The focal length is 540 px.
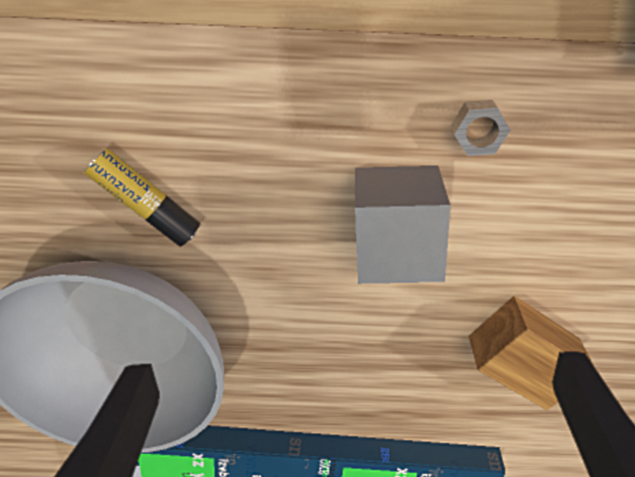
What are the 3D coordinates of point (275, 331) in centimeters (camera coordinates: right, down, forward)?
(-2.2, 4.9, 28.7)

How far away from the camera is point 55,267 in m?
0.23

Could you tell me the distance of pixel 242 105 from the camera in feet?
0.73

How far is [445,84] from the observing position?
21.2cm

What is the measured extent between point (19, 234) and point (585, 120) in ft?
0.84

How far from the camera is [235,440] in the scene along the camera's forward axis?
0.32 m

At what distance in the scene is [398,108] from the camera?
0.22 m

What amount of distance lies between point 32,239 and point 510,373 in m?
0.24

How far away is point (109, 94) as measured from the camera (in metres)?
0.22

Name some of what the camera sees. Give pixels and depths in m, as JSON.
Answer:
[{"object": "bowl", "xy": [88, 345], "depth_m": 0.293}, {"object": "nut", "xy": [490, 137], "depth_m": 0.217}, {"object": "block", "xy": [400, 224], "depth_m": 0.206}, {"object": "battery", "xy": [142, 197], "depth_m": 0.233}]

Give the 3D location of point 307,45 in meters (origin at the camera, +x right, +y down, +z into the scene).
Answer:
(-0.003, -0.074, 0.208)

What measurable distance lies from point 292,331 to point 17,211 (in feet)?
0.46

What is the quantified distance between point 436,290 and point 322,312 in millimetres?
59

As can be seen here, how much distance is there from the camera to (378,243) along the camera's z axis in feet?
0.69

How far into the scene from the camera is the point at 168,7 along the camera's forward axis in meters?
0.21
